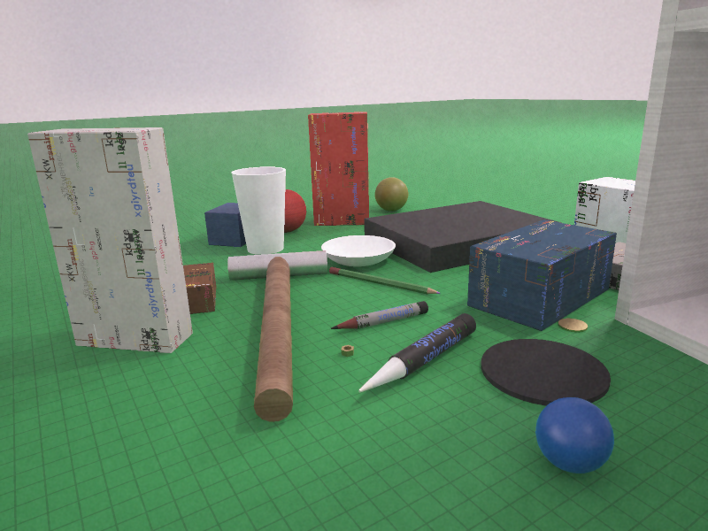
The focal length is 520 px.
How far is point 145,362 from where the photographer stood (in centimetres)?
41.5

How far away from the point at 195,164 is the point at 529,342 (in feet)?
4.255

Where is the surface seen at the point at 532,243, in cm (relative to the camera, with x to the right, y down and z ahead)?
(16.6, -2.0, 48.2)

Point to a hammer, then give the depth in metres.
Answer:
[275, 323], 0.418 metres

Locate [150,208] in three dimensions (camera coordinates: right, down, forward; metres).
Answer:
(-0.153, -0.043, 0.390)

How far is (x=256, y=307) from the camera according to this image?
20.18 inches

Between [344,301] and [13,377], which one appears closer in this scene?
[13,377]

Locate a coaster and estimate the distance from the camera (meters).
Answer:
(544, 371), 0.378 meters

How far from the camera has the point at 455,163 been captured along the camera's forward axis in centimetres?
138.4

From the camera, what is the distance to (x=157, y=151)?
0.397 meters

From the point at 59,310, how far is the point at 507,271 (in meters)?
0.438

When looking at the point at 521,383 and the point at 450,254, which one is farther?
the point at 450,254

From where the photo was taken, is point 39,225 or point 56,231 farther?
point 39,225

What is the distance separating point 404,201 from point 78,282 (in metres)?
0.553

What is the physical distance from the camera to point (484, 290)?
1.579 feet

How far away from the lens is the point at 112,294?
41.9cm

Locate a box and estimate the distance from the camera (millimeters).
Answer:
(339, 167), 774 millimeters

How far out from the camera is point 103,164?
38.2 cm

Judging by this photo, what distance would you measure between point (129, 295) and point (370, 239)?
1.073 ft

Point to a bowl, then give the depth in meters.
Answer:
(358,250), 0.663 meters

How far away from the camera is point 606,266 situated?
20.14 inches
